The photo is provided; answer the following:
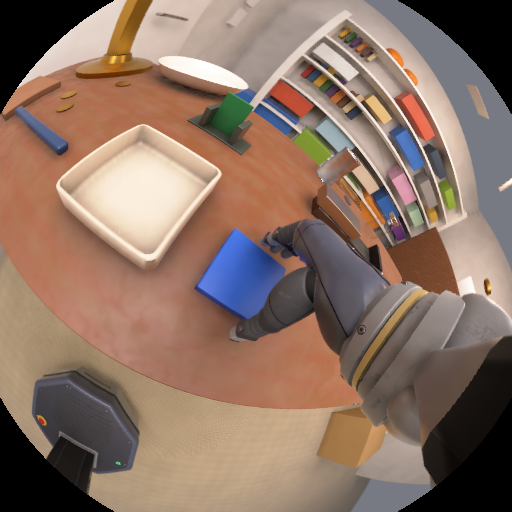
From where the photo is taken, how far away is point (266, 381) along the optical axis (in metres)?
0.180

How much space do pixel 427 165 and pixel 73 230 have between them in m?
2.864

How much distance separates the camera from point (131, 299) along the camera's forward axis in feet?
0.447

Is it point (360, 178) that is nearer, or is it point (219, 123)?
point (219, 123)

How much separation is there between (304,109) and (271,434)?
2993 mm

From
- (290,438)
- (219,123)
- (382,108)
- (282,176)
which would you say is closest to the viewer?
(219,123)

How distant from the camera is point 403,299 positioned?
5.1 centimetres

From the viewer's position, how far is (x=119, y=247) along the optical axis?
125mm

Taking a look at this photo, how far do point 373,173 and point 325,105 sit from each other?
116.2 cm

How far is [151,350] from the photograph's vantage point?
130mm

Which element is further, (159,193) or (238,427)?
(238,427)

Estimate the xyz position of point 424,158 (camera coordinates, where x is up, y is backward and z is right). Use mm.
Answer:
(1209, -1214, 2089)

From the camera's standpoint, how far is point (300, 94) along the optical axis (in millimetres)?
1331

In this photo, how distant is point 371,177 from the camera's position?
1797 mm

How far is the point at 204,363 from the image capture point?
0.502ft

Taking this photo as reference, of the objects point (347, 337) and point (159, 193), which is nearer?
point (347, 337)

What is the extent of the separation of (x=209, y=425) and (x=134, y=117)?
129.6 centimetres

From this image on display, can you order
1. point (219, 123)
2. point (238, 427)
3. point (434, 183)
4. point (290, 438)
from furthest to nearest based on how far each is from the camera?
point (434, 183) > point (290, 438) > point (238, 427) > point (219, 123)

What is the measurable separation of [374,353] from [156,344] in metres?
0.171

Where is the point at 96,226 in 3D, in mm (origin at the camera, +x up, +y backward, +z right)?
(26, -108, -140)

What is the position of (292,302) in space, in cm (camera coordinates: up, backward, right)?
(-2.7, -9.8, 2.1)

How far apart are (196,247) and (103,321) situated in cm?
13.1

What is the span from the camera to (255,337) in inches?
5.36
